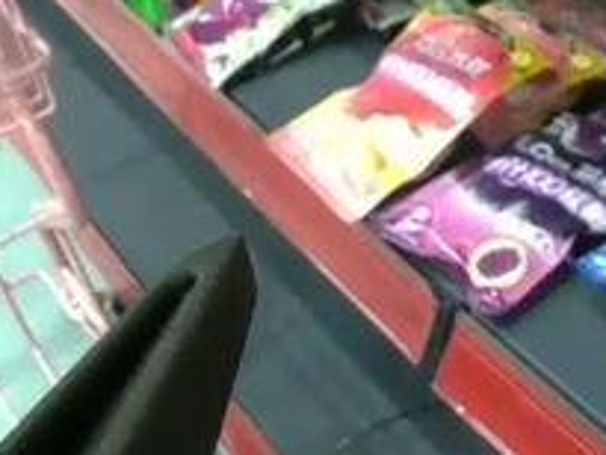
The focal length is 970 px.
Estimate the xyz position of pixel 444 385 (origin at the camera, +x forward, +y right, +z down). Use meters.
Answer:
(0.501, 0.074, 0.082)

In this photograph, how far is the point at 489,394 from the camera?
18.65 inches

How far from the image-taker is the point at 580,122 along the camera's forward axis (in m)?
0.585

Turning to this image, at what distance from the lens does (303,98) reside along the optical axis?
0.684 metres

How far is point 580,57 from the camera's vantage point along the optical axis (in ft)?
2.045

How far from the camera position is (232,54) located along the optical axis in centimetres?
71.5

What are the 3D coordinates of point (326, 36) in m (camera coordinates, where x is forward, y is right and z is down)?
(0.736, 0.022, -0.137)

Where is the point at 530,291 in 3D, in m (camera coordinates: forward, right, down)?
(0.483, 0.115, 0.032)

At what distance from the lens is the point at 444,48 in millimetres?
630

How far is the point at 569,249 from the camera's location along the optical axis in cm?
49.5

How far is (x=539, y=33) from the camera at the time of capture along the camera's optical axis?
0.643 meters

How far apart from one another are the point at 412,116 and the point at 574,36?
13.8 cm

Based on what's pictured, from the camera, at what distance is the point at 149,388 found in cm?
10.3

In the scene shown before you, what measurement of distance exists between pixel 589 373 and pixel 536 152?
0.168 m
